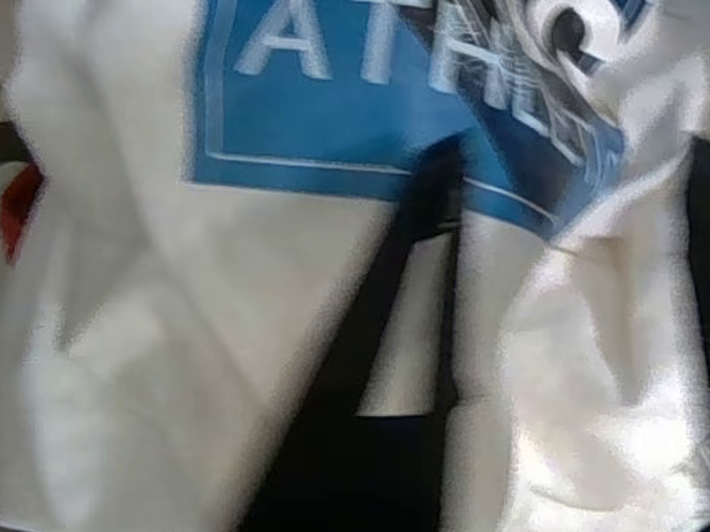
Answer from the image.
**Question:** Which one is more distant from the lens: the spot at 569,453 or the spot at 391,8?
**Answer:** the spot at 569,453

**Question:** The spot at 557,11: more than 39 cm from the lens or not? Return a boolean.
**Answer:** false

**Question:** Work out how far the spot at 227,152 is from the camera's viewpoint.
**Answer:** 15.6 cm

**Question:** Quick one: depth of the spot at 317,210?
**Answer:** 15.3 cm

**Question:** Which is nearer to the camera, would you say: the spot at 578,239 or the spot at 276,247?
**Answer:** the spot at 276,247

